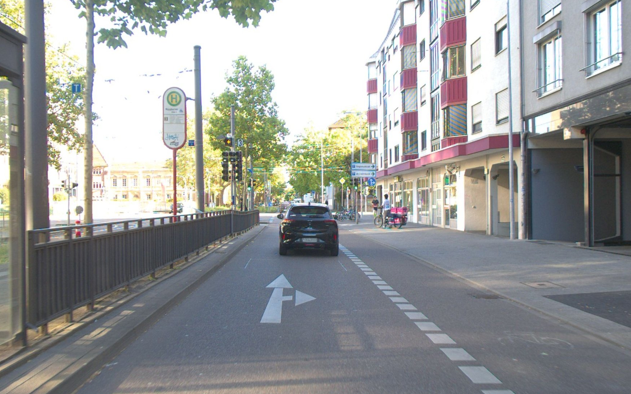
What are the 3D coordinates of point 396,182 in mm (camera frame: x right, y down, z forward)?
(6595, -1152, 47704)

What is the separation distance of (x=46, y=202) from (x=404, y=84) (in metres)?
34.8

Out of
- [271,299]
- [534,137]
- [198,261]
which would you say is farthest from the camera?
[534,137]

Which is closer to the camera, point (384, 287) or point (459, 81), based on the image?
point (384, 287)

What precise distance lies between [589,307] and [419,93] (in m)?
31.0

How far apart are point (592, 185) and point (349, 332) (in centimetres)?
1382

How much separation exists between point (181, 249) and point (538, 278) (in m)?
7.07

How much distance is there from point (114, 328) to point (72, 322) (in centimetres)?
43

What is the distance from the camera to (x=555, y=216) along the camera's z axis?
2138 cm

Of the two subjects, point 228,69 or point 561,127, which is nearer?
point 561,127

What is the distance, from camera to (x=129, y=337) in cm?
607

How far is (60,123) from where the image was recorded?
34797mm

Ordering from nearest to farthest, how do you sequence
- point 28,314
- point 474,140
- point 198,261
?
point 28,314 < point 198,261 < point 474,140

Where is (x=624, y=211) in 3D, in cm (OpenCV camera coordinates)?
(962, 44, 1816)

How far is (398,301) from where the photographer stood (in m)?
9.14

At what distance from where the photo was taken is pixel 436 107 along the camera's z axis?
34458mm

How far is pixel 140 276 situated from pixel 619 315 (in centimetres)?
676

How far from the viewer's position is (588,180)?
1784cm

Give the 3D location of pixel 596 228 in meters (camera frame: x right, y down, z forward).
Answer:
(8.74, 0.94, 18.10)

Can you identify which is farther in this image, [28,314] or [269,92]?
[269,92]

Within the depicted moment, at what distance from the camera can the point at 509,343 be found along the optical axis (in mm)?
6425

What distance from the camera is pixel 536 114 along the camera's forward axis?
20500 millimetres

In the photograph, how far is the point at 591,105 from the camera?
16782mm
